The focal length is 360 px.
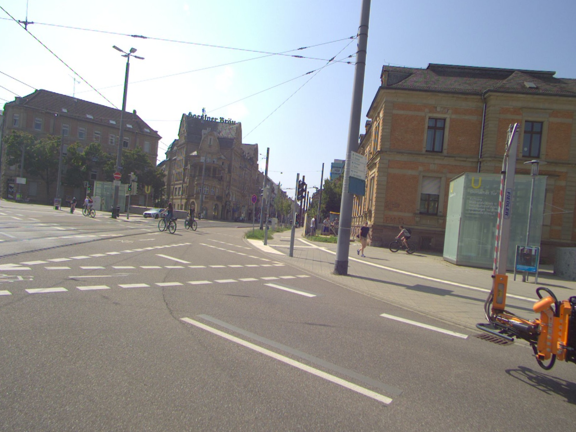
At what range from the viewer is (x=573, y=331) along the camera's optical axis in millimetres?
3537

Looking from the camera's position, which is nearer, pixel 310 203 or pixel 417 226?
pixel 417 226

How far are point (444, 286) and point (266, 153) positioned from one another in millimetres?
23786

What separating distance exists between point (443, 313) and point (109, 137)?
2946 inches

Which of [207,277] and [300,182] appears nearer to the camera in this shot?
[207,277]

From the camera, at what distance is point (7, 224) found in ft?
51.1

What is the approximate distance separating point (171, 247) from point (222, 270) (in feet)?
15.5

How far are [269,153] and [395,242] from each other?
47.9 feet

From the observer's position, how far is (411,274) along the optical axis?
1234 cm

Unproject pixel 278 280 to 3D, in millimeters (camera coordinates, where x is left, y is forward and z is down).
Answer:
(242, 9039, 1598)

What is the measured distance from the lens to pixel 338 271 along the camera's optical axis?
36.8ft

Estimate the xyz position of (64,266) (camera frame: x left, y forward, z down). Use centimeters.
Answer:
(471, 754, 103)

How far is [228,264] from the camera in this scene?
10.9 m

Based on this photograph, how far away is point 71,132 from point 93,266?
69174 mm

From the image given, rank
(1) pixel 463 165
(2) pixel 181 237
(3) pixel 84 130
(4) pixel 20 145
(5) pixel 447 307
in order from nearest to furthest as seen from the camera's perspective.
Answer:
(5) pixel 447 307 < (2) pixel 181 237 < (1) pixel 463 165 < (4) pixel 20 145 < (3) pixel 84 130

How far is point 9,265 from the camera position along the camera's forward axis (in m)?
6.90

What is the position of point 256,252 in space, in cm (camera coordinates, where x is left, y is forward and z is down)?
(139, 1583, 157)

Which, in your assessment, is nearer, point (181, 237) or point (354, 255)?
point (354, 255)

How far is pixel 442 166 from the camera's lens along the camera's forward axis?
82.0 feet

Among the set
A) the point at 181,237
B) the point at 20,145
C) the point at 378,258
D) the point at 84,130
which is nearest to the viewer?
the point at 378,258

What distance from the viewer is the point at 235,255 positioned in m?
13.9

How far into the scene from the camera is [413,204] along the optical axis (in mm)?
25120

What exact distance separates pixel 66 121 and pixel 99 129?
5275 mm
